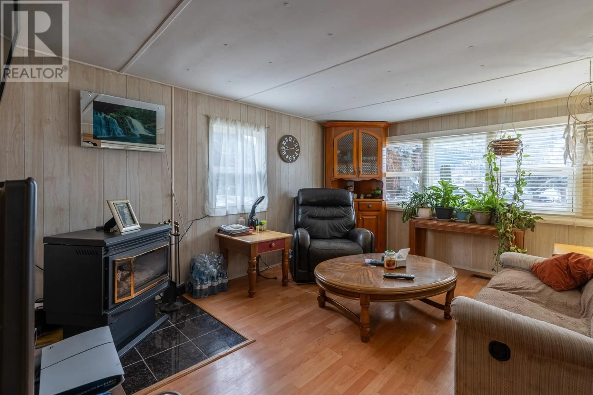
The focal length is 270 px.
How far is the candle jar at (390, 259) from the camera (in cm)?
248.8
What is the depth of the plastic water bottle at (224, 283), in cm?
305.9
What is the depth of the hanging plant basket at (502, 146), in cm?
311.5
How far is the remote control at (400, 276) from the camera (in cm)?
224.6
